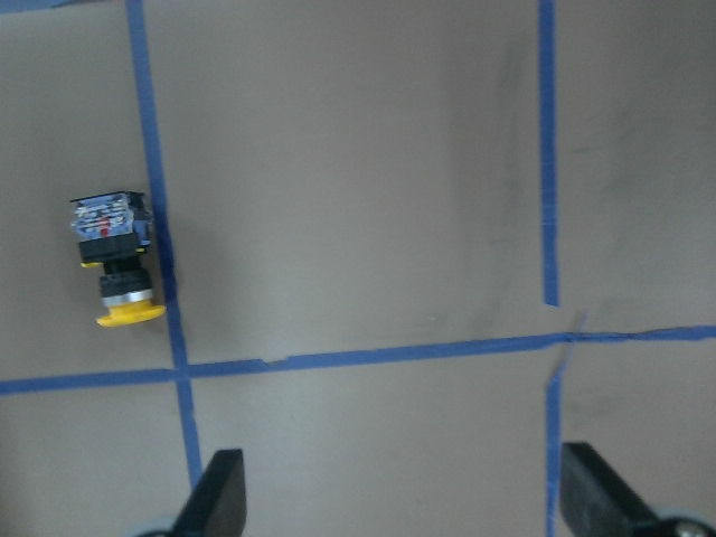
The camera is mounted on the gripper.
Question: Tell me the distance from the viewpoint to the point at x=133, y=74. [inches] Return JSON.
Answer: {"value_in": 12}

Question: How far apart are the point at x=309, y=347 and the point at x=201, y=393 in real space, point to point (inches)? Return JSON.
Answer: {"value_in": 3}

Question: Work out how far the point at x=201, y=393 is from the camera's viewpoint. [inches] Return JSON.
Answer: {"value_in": 14}

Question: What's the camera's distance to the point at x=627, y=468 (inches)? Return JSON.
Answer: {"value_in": 14}

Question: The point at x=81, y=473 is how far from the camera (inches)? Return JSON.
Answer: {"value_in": 14}

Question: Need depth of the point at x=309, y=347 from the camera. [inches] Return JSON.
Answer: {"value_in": 13}

